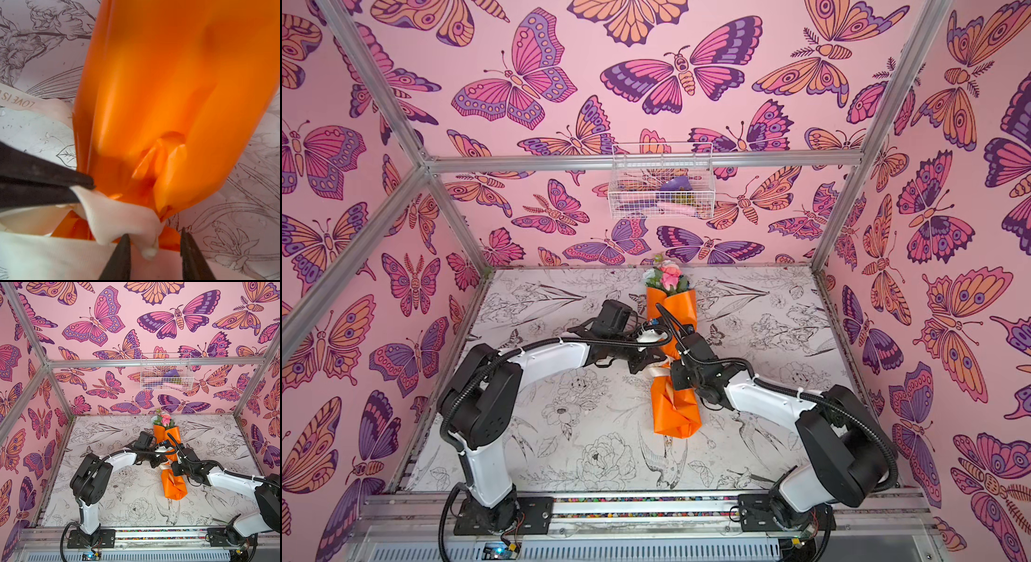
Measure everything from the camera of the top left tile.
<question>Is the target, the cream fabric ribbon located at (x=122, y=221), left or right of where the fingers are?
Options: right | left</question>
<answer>left</answer>
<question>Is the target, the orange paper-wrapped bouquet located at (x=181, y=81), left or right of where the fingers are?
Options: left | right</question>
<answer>right</answer>
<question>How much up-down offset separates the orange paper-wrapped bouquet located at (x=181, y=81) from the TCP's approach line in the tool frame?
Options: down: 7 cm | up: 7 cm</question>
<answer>up: 7 cm</answer>
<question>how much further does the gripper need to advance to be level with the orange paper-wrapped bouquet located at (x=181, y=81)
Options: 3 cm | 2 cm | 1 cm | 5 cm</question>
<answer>3 cm</answer>
